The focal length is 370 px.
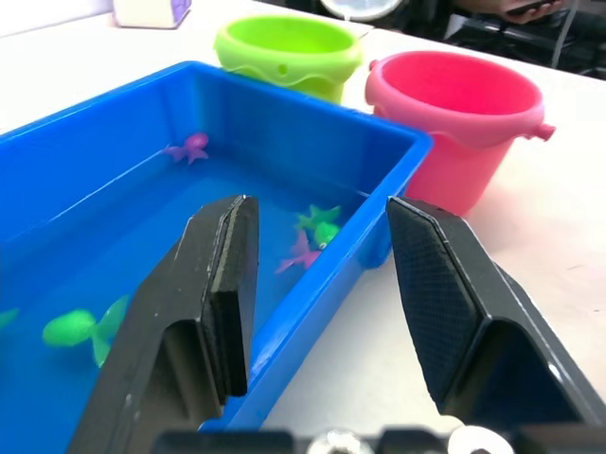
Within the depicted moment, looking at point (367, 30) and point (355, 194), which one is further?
point (367, 30)

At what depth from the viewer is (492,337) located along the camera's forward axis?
0.056 metres

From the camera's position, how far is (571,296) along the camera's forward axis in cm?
23.2

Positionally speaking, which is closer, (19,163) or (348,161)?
(19,163)

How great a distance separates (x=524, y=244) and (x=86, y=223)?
304 millimetres

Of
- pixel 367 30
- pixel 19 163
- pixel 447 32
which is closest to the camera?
pixel 19 163

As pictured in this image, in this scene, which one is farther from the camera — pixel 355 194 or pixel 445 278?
pixel 355 194

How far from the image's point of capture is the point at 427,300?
71mm

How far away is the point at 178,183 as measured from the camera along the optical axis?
0.285 meters

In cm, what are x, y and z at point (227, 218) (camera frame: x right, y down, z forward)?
(-1.4, -0.1, 7.3)

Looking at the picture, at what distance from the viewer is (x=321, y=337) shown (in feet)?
0.641

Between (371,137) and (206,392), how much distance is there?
0.202 m

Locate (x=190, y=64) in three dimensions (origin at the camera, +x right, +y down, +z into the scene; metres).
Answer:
(-0.080, -0.118, 0.274)

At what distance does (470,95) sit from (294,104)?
5.69 inches

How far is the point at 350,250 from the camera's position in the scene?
0.150 m

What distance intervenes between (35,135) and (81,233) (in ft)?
0.215

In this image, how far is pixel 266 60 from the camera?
261mm

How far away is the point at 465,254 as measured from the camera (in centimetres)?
6.4

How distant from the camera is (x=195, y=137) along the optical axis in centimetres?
29.6

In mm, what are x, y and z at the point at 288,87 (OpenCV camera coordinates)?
(-7, -98, 266)

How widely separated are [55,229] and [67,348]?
0.087m

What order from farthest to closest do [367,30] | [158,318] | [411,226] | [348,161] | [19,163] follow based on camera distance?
1. [367,30]
2. [348,161]
3. [19,163]
4. [411,226]
5. [158,318]

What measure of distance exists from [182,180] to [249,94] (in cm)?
8.4
